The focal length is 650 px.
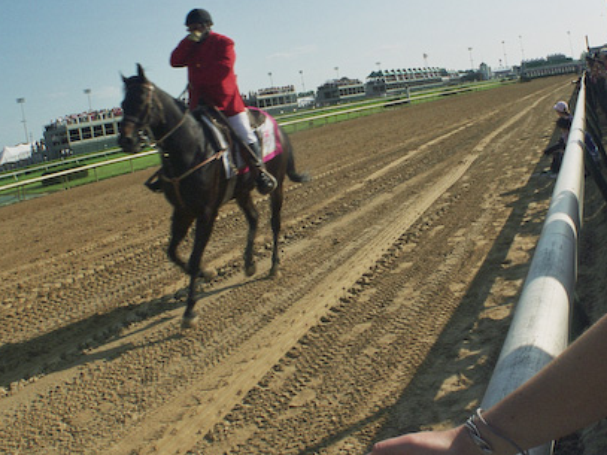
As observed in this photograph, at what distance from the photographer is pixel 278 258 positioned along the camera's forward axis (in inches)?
288

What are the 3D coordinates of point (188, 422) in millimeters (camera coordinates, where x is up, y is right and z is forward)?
(-1205, -713, 4211)

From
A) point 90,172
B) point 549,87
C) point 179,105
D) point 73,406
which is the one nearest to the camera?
point 73,406

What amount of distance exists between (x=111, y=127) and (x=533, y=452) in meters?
48.0

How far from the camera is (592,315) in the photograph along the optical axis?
4.53m

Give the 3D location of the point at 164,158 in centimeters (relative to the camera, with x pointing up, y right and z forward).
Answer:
(69, -138, 647)

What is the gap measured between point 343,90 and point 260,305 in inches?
2933

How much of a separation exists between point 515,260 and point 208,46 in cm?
385

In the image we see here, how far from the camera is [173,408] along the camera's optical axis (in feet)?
14.6

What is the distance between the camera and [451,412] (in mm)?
3709

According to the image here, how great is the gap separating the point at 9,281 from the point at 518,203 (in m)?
6.72

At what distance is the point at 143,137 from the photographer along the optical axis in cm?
638

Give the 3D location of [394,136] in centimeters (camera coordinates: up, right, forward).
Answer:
(292, 290, 2050)

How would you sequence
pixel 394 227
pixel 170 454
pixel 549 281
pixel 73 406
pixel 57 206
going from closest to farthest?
pixel 549 281, pixel 170 454, pixel 73 406, pixel 394 227, pixel 57 206

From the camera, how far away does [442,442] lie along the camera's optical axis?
1098 mm

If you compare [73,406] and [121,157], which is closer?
[73,406]

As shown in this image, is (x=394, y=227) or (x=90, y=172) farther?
(x=90, y=172)

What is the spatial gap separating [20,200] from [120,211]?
21.8 feet

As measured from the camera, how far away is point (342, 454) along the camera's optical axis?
11.7 ft

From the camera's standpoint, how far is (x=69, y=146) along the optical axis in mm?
39266

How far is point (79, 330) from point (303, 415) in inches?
121

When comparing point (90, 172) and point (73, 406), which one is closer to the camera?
point (73, 406)

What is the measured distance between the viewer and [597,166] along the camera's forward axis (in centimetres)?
575
